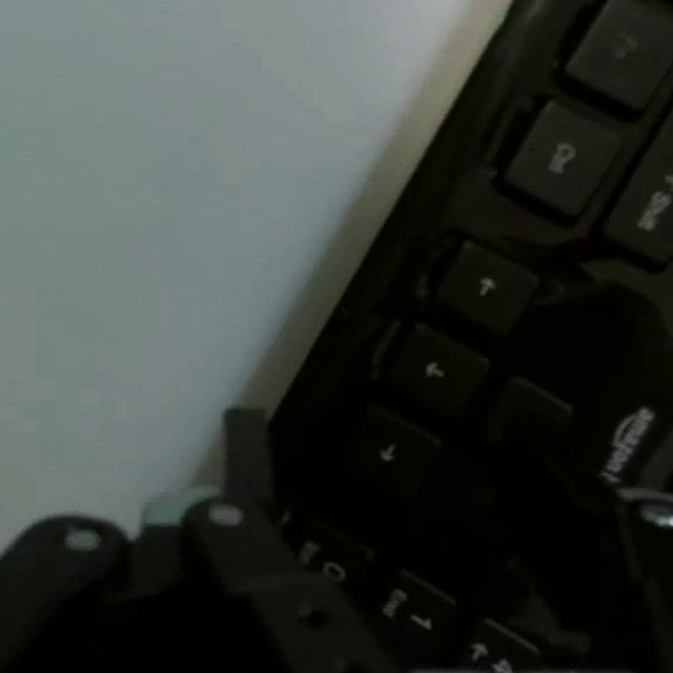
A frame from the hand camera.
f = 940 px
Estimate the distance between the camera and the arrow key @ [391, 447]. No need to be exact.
0.19 metres.
